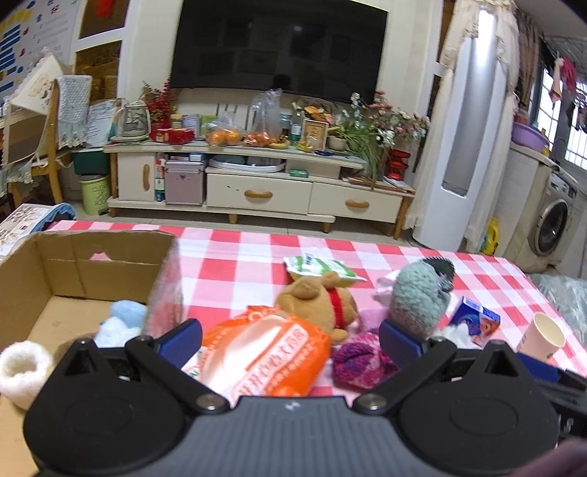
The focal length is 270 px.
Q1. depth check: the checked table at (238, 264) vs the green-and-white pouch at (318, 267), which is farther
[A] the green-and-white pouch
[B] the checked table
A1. B

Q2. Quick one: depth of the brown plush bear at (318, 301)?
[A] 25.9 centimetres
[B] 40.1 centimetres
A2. A

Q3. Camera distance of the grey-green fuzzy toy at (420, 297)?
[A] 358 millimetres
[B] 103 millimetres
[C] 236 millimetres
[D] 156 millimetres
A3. C

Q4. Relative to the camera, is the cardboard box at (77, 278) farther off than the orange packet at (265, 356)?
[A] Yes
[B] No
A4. A

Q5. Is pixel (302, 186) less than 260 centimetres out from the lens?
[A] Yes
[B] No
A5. A

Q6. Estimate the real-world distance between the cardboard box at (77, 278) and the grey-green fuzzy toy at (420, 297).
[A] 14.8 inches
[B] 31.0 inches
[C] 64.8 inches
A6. A

